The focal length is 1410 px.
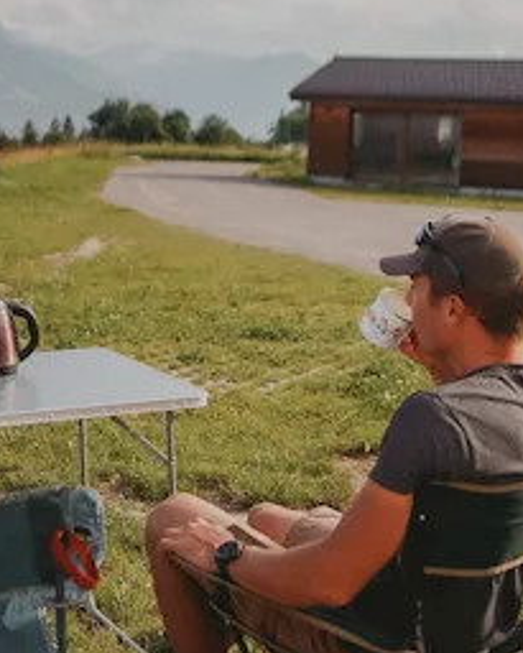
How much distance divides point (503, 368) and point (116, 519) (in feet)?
10.9

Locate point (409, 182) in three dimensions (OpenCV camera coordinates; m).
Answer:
(3.50, -3.43, 33.97)

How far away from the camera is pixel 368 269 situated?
16919mm

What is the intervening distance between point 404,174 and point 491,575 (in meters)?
31.6

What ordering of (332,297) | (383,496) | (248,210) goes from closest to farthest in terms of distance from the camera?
(383,496), (332,297), (248,210)

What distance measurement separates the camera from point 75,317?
1199cm

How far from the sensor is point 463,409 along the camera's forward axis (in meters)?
2.94

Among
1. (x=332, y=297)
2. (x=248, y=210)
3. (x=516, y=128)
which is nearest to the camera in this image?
(x=332, y=297)

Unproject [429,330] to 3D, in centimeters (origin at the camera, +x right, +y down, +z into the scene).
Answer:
(38, 1, 321)

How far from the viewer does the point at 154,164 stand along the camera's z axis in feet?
129

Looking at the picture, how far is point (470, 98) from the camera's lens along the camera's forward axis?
33.1 metres

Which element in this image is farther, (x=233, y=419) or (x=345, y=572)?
(x=233, y=419)

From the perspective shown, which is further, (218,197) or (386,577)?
(218,197)

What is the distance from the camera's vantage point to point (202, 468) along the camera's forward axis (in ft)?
23.0

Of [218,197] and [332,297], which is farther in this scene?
[218,197]

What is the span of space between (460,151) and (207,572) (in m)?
30.7

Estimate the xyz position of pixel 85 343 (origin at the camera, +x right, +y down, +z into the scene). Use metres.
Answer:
(-1.38, 0.13, 11.01)

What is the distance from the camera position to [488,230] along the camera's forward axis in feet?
10.3

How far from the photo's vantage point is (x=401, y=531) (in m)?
2.92

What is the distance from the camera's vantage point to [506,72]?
34.5 m

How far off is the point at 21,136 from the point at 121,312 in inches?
1296

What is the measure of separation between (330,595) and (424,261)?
2.52ft

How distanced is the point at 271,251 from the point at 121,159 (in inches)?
867
